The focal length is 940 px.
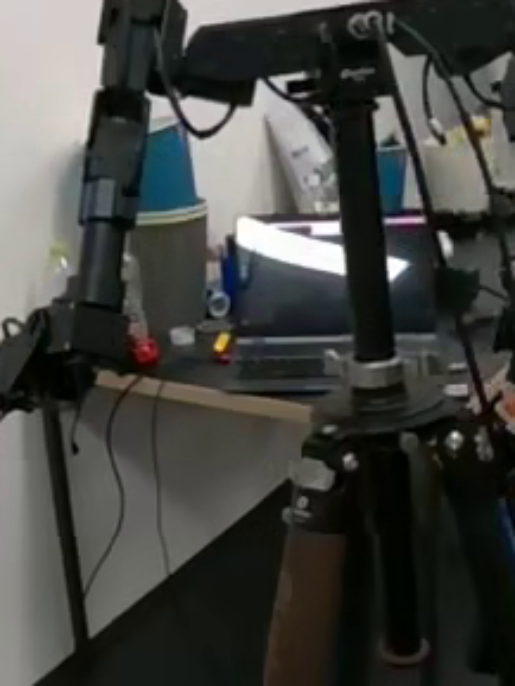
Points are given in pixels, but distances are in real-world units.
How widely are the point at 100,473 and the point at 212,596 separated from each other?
1.455ft

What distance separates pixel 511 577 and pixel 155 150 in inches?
45.48

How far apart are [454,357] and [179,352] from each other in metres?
0.49

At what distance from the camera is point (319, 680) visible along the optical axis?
2.267ft

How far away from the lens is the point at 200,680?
188.1 cm

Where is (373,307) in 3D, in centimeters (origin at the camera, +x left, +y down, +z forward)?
(-8.5, -2.5, 68.9)

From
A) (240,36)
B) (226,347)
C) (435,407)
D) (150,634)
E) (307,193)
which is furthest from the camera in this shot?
(307,193)

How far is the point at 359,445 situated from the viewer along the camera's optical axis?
68.2 centimetres

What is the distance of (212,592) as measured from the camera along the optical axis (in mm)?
2191

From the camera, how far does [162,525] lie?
85.41 inches

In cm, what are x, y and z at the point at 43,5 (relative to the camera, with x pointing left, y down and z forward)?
(39.0, -61.4, 171.2)

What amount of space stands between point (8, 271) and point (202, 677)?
91.3cm

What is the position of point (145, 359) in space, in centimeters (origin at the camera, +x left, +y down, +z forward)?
(19.5, 3.1, 162.8)

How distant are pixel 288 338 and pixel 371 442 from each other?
1.00 m

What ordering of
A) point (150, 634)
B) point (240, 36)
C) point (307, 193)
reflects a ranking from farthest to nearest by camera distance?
point (307, 193) > point (150, 634) > point (240, 36)

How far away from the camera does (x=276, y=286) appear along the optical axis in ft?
5.59

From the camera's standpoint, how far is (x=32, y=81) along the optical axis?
170.5 centimetres

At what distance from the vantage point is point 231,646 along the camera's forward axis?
1.98 m

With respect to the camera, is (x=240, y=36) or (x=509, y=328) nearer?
(x=240, y=36)

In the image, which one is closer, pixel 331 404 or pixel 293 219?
pixel 331 404

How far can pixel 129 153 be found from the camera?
2.061 ft

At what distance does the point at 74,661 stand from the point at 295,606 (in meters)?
1.42

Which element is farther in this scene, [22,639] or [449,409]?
[22,639]
